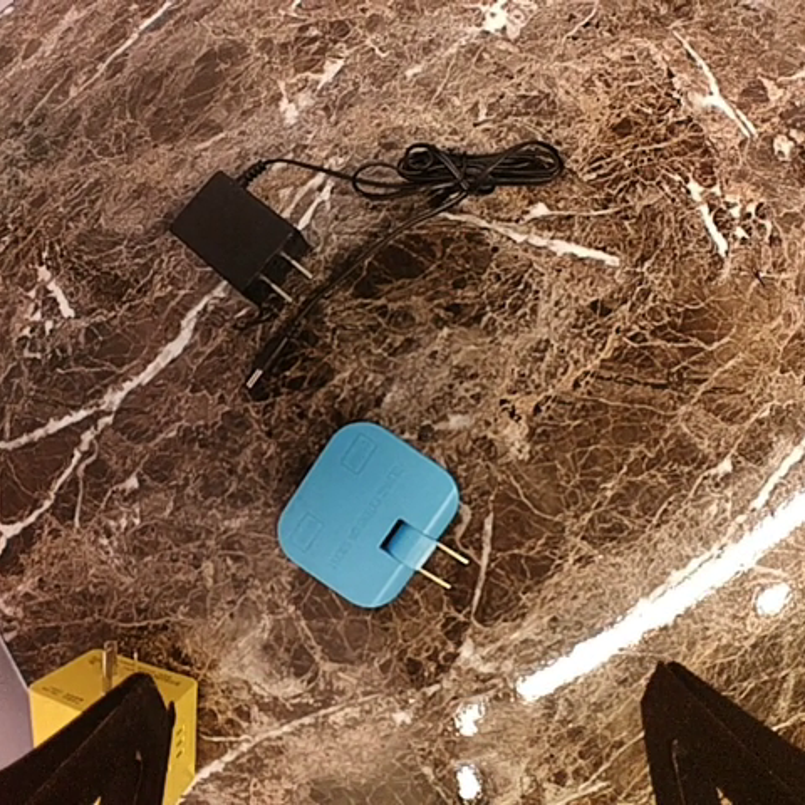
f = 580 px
Query: Please say whether the yellow plug located at (83, 680) appears left or right of the black adapter located at (232, 230) in the photo.
Result: left
Query: In image coordinates, is the blue square plug located at (366, 519) located right or left of the yellow plug located at (83, 680)?
Result: right
Query: In the image, to move the blue square plug located at (366, 519) to the yellow plug located at (83, 680), is the direction down or up?
Result: down
Query: Will moving the gripper forward by 4 centimetres overshoot the yellow plug located at (83, 680) at the fingertips?
Result: no
Query: To reach the black adapter located at (232, 230), which vertical direction in the picture must the blue square plug located at (366, 519) travel?
Result: up
